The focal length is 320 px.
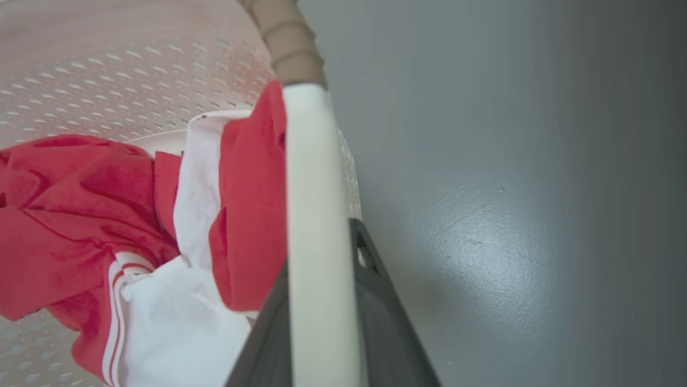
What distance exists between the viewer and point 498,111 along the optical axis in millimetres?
283

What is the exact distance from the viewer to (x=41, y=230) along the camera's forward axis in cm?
16.8

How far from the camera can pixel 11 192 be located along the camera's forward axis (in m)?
0.176

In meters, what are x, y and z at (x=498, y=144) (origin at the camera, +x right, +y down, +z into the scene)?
(0.133, -0.042, 0.280)

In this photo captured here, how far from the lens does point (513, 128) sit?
0.279 m

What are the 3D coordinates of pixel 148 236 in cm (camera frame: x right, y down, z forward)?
(-12.2, 2.7, 18.6)

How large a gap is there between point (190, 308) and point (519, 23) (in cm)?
34.5

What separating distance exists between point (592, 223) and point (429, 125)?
148 mm

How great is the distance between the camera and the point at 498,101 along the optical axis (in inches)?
11.21

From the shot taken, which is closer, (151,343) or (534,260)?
(151,343)

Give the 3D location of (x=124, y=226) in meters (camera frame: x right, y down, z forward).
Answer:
(-0.135, 0.020, 0.182)

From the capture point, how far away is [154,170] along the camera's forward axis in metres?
0.200

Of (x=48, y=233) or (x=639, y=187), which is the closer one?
(x=48, y=233)

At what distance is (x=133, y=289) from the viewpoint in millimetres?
168

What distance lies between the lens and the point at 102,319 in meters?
0.178

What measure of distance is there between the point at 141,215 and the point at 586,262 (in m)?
0.327

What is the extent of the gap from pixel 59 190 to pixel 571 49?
39.6 cm

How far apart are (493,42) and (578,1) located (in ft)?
0.243

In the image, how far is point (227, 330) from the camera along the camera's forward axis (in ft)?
0.533

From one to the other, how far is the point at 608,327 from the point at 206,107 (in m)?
0.331

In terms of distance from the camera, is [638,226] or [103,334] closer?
[103,334]
